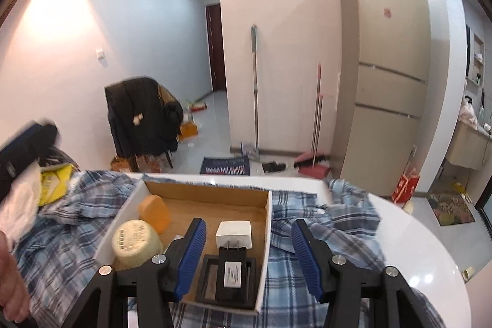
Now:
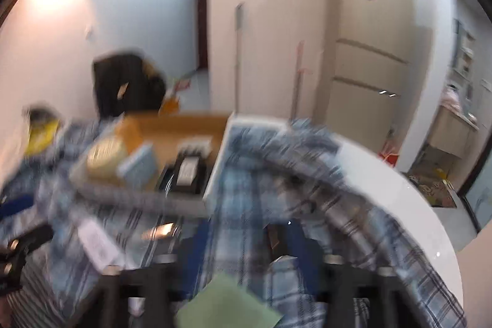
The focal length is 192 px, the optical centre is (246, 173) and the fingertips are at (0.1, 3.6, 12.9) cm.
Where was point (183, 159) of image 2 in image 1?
[226, 255]
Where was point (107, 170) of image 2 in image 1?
[138, 262]
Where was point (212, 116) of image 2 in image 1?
[250, 190]
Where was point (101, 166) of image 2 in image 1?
[131, 260]
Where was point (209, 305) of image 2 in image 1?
out of view
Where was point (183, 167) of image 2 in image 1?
[228, 266]
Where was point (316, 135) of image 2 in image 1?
[359, 207]
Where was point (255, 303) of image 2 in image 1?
out of view
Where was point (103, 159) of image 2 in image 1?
[132, 252]
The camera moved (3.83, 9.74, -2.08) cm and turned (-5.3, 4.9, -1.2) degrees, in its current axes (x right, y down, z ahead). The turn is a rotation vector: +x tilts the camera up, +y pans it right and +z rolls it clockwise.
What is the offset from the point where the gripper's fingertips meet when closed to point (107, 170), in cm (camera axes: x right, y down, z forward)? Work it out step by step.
In image 1: (138, 262)
Lens distortion: too large to triangulate
Depth by eye ≈ 22.1 cm
Right of the camera ≈ -19.8 cm
Down from the camera ≈ -0.4 cm
Offset = (right, down, depth) - fingertips = (-19.8, -0.4, 22.1) - (0.1, 3.6, 12.9) = (-19.9, -4.0, 9.2) cm
Would closing now pinch that exact spot? no
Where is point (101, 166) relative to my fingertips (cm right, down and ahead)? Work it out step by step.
In image 1: (131, 260)
Lens distortion: too large to triangulate
Depth by eye ≈ 21.5 cm
Right of the camera ≈ -20.6 cm
Down from the camera ≈ -0.9 cm
Offset = (right, down, depth) - fingertips = (-20.6, -0.9, 21.5) - (0.1, 3.6, 12.9) = (-20.7, -4.5, 8.6) cm
Would closing now pinch that exact spot? no
